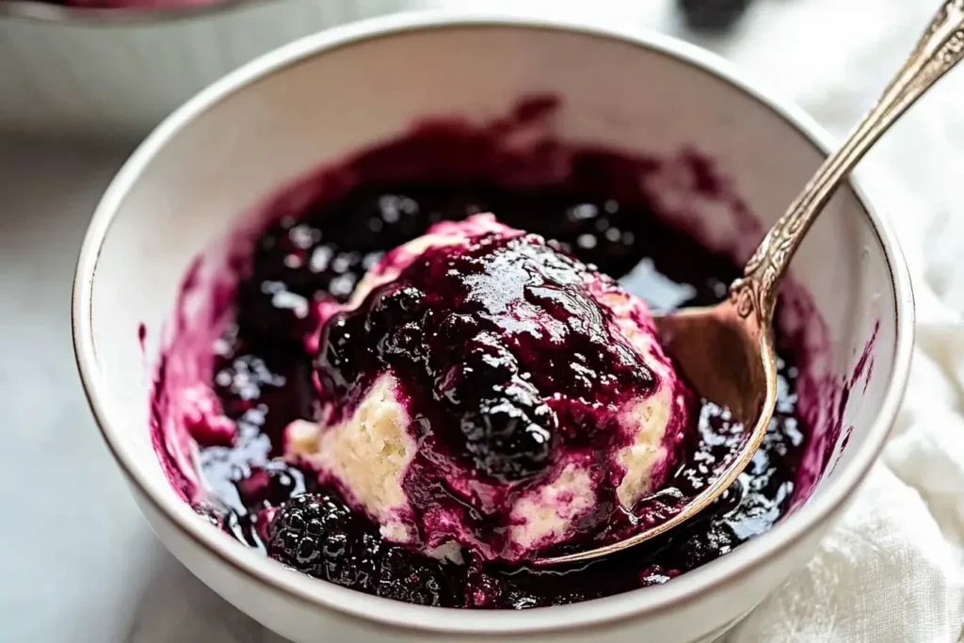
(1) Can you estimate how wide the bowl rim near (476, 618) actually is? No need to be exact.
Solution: 137 millimeters.
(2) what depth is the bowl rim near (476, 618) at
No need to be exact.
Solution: 243 millimeters.
